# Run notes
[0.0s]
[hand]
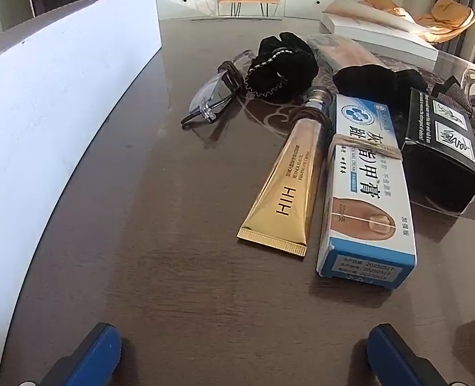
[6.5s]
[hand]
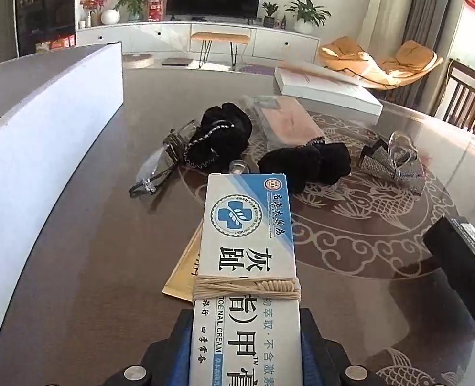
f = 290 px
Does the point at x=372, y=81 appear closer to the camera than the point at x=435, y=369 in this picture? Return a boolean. False
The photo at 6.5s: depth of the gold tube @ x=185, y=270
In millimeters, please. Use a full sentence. The z-distance from the camera to the gold tube @ x=185, y=270 is 197 millimetres.
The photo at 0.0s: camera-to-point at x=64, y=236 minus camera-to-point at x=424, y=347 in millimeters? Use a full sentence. The point at x=64, y=236 sits deeper in the scene than the point at x=424, y=347, by 48 millimetres.
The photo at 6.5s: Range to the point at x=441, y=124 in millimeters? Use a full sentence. Relative to the camera, the point at x=441, y=124 sits at a depth of 647 millimetres.
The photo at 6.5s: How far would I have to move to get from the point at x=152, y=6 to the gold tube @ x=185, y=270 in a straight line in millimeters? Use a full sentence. Measured point to point, the point at x=152, y=6 and the gold tube @ x=185, y=270 are 2990 millimetres apart.
